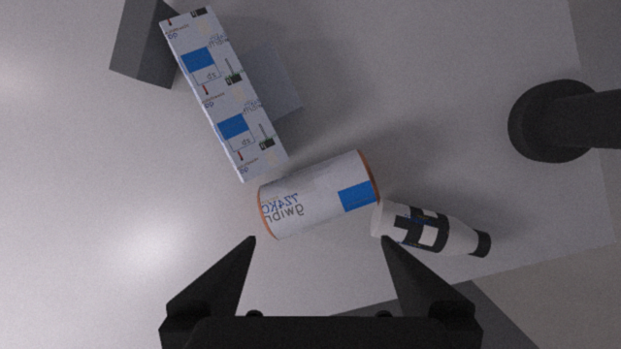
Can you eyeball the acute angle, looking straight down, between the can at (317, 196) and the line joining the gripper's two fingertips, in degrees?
21
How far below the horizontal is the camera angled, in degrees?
82
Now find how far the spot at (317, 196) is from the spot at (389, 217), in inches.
3.3
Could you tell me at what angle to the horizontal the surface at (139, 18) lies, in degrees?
0
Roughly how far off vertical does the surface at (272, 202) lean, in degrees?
62
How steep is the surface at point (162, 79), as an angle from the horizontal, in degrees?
90
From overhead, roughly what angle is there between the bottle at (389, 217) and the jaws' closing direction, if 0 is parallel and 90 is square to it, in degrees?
15
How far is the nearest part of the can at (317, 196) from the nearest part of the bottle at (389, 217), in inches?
0.2
